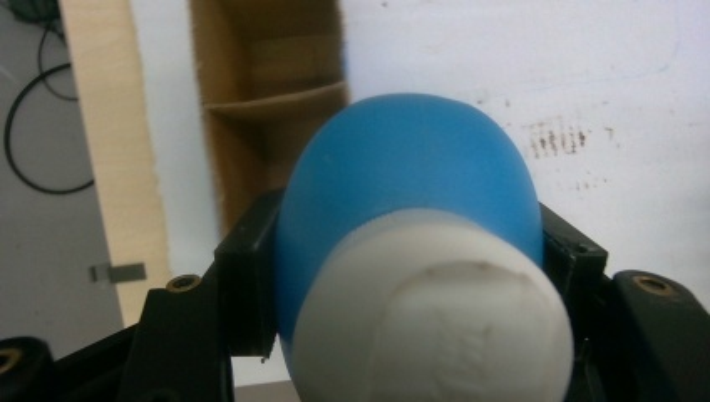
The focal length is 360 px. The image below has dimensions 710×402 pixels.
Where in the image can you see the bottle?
(406, 168)

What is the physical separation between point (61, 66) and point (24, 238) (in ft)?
1.694

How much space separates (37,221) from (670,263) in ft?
4.769

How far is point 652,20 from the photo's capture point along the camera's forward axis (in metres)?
0.400

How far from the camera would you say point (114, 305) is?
1085 mm

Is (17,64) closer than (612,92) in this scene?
No

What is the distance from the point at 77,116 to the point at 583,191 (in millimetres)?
1254

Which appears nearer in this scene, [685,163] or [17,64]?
[685,163]

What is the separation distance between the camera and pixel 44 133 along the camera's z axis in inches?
41.05

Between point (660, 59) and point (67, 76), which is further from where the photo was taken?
point (67, 76)

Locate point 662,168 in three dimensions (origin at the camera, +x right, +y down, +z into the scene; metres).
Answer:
(0.353, -0.038, 0.415)

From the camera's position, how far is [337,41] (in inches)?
15.29

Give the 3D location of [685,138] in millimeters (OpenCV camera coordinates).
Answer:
(377, -72, 412)

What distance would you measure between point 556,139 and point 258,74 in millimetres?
340

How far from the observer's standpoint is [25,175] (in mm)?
1050

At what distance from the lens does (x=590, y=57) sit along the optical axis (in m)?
0.402

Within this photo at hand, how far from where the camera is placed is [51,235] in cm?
106.5

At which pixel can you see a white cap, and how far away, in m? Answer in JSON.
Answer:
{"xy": [431, 315], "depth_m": 0.052}

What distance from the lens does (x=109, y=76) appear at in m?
0.404
